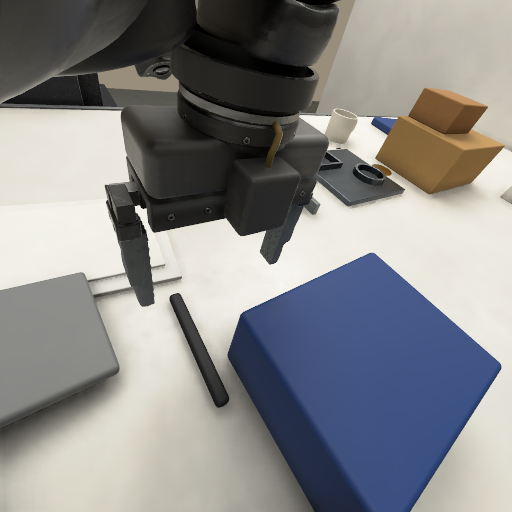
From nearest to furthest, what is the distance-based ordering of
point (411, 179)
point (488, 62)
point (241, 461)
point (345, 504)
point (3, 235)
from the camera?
point (345, 504) → point (241, 461) → point (3, 235) → point (411, 179) → point (488, 62)

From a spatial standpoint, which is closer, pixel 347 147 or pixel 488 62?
pixel 347 147

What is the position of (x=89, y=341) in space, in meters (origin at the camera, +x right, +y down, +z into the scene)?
(-0.169, 0.087, 0.262)

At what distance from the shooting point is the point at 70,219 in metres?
0.39

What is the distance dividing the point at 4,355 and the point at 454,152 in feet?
3.16

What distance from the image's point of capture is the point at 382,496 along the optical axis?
171 millimetres

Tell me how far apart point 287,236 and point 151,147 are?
0.15 m

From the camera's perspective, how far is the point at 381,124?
1.12m

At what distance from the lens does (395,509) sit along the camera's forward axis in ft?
0.55

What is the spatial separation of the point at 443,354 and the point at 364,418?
0.402ft

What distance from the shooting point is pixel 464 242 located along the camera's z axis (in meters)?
0.62

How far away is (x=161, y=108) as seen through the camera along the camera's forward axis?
0.13 meters

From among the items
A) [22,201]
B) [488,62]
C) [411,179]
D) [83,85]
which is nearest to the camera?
[22,201]

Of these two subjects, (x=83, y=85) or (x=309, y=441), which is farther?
(x=83, y=85)

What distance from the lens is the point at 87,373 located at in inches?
9.48

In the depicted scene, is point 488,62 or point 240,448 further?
point 488,62

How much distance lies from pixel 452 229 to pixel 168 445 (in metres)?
0.76

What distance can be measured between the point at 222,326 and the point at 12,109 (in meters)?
0.72

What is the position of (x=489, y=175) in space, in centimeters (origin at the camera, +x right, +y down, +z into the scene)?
(93.7, -32.3, 103.6)

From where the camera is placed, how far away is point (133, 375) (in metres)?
0.28

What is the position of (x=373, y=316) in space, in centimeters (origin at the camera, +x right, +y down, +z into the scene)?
(12.5, 6.4, 27.4)

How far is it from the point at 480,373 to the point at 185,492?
29.7cm

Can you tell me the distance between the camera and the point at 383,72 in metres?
1.85
